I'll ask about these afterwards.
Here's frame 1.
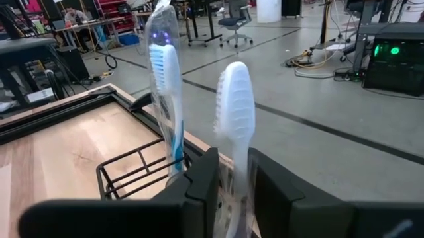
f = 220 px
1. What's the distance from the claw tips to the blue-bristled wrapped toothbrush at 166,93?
I'd put it at 2.5 inches.
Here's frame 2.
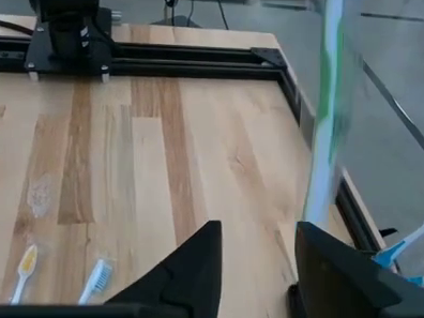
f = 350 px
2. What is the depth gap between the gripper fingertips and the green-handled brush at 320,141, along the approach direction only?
1.8 inches.
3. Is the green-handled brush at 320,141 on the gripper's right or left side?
right
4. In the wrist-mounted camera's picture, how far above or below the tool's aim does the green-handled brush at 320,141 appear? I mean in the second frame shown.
Go 0.7 inches up.
